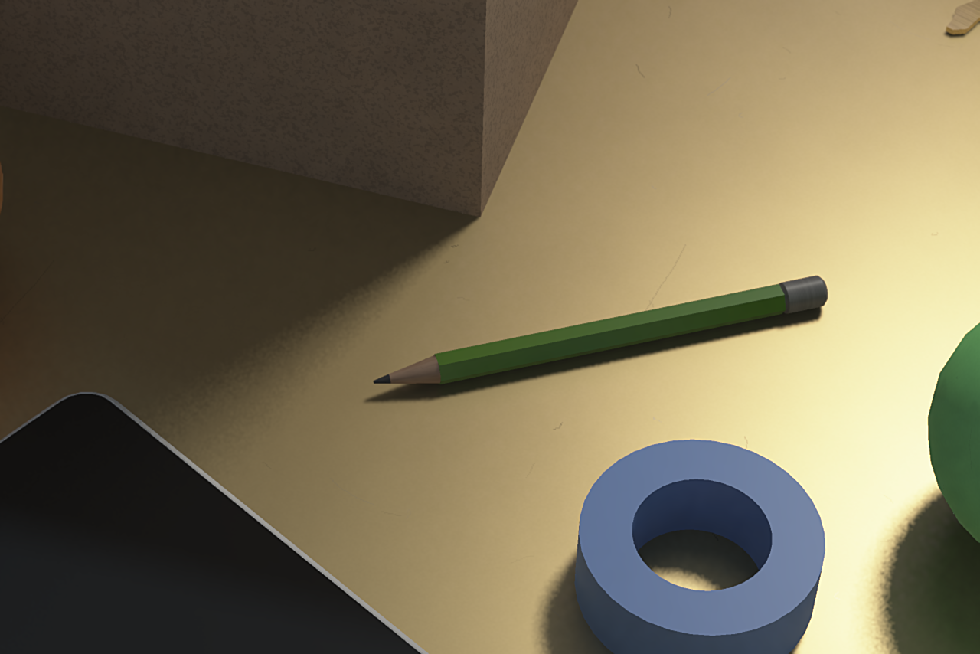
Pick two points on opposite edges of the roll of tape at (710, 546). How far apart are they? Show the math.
Real span ≈ 5.6 cm
Edges: (577, 546), (824, 546)
Span in pixels = 824 - 577 = 247 px
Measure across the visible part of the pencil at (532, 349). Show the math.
Real span ≈ 12.0 cm
Edges: (373, 382), (827, 289)
Span in pixels = √((827 - 373)² + (382 - 289)²) = 463 px
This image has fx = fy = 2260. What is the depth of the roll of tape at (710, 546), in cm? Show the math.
Depth = focal length × real span / span in pixels = 2260 × 5.6 / 247 = 51.2 cm
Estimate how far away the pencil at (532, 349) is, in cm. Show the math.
Depth = focal length × real span / span in pixels = 2260 × 12.0 / 463 = 58.6 cm
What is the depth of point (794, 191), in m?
0.619
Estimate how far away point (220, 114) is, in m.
0.612
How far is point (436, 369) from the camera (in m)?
0.562
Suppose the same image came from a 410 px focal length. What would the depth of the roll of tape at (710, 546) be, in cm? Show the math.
Depth = focal length × real span / span in pixels = 410 × 5.6 / 247 = 9.3 cm
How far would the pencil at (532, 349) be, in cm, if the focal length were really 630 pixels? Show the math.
Depth = focal length × real span / span in pixels = 630 × 12.0 / 463 = 16.3 cm
